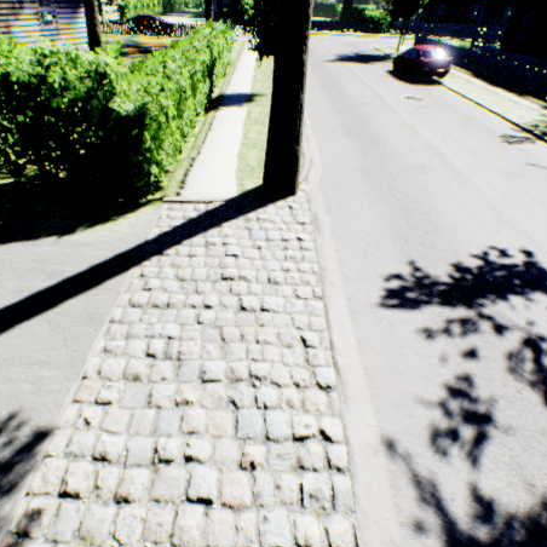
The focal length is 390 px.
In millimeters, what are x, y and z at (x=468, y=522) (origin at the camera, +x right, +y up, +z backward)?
(1831, -2355, -3793)

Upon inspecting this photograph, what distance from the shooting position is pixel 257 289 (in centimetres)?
632

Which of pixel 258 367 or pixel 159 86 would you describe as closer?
pixel 258 367

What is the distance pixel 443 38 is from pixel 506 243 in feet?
178

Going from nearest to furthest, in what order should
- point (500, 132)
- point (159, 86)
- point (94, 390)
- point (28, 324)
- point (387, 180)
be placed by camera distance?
point (94, 390), point (28, 324), point (159, 86), point (387, 180), point (500, 132)

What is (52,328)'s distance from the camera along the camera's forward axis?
17.4ft

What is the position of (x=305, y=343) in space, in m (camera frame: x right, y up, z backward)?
(0.43, -0.98, -5.46)

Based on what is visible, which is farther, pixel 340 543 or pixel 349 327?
pixel 349 327

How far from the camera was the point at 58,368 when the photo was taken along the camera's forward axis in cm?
475

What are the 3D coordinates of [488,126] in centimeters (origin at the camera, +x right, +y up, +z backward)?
(849, 587, -1627)

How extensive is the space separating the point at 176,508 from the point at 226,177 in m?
7.95

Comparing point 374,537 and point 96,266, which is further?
point 96,266

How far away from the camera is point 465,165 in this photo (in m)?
12.2

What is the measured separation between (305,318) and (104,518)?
355 cm

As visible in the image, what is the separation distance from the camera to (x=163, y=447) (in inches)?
158

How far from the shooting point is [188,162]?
10.6 metres

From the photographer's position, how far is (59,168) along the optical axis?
7.48m

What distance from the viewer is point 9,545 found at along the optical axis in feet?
10.5

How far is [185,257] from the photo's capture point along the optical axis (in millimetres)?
6964

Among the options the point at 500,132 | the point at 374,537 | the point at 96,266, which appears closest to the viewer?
the point at 374,537

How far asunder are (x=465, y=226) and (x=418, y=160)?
4250 millimetres

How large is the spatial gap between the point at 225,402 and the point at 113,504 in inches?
59.8

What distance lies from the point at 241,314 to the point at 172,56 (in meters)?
10.7
